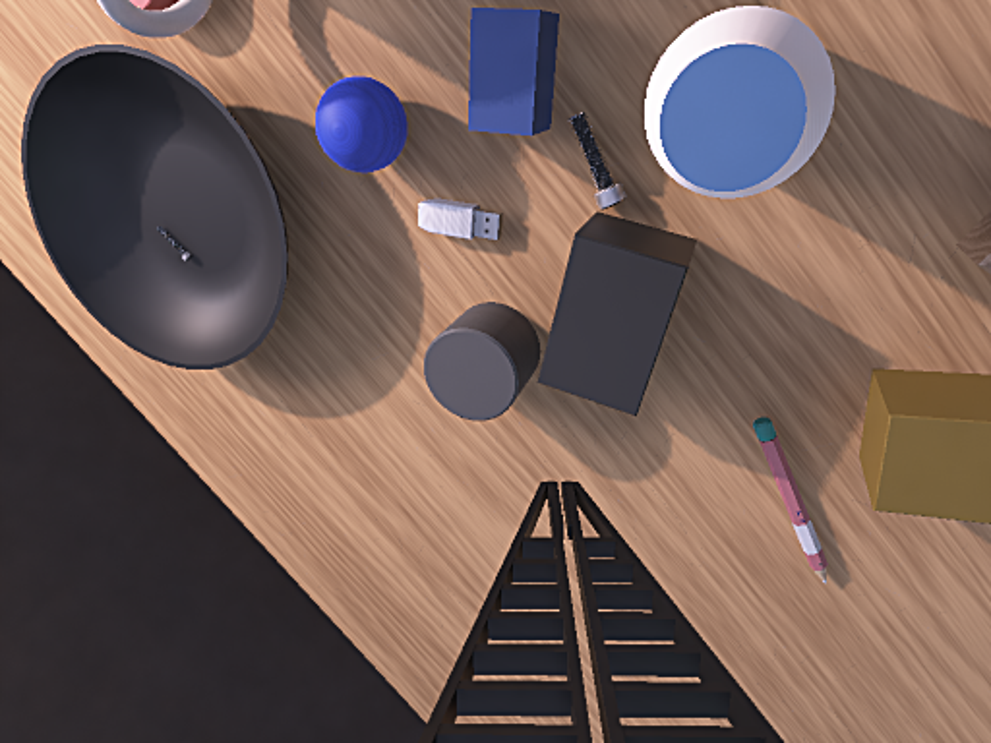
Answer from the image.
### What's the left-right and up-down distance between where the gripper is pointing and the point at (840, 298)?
The move is 4.9in to the right and 1.1in up.

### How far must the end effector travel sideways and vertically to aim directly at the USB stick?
Slide 1.4in to the left and 2.2in up.

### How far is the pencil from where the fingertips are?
My estimate: 7.3in.

